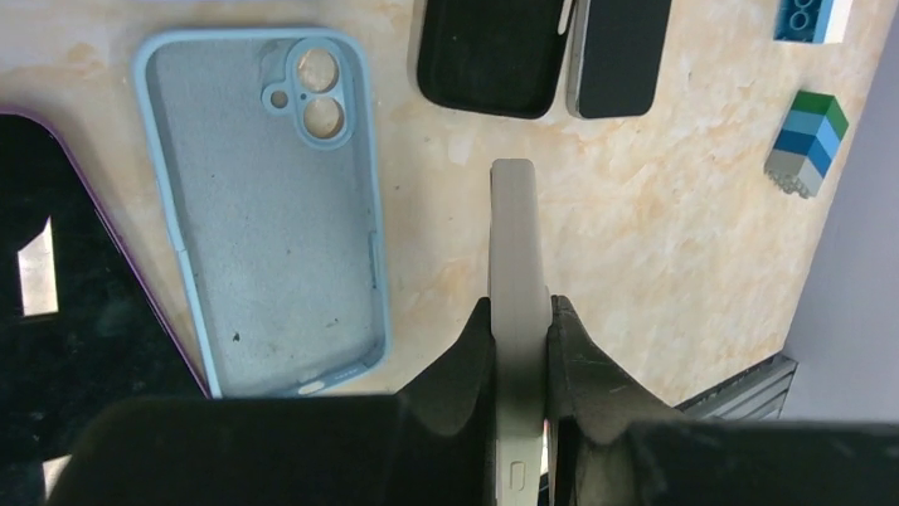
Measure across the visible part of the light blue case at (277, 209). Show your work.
Actual span ≈ 7.7 cm
Edges: (166, 219), (379, 201)
Span in pixels = √((379 − 166)² + (219 − 201)²) = 214 px
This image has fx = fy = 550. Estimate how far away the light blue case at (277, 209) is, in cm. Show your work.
Depth = focal length × actual span ÷ span in pixels = 550 × 7.7 ÷ 214 = 19.8 cm
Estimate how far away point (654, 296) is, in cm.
43.6
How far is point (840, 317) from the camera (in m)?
0.713
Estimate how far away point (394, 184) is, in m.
0.245
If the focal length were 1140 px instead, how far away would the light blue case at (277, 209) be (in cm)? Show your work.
Depth = focal length × actual span ÷ span in pixels = 1140 × 7.7 ÷ 214 = 41.0 cm
